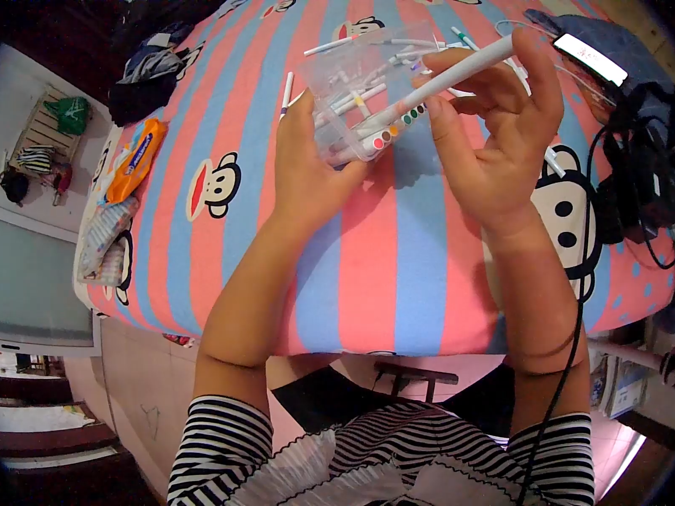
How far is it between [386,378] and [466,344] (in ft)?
2.014

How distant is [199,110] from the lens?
0.410 metres

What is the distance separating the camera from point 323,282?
0.960 feet

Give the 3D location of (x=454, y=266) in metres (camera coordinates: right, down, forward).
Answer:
(0.121, 0.014, 0.250)

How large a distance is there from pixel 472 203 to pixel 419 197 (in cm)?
12.5

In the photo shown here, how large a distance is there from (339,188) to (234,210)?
0.180 metres

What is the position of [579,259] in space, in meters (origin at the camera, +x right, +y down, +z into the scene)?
(0.278, 0.007, 0.201)

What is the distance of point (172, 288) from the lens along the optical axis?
34.9 cm

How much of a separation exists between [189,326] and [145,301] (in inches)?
5.09

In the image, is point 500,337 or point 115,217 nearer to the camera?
point 500,337

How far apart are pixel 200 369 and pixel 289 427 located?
30.9cm

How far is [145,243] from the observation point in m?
0.380

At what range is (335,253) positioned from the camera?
0.948 feet

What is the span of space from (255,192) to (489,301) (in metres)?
0.320

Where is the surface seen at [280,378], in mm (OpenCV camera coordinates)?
(-118, 262, 489)

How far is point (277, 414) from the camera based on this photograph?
0.465 meters

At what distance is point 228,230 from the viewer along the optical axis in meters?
0.333

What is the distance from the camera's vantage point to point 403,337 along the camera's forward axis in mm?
273

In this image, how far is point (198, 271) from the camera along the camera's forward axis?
33.6 centimetres
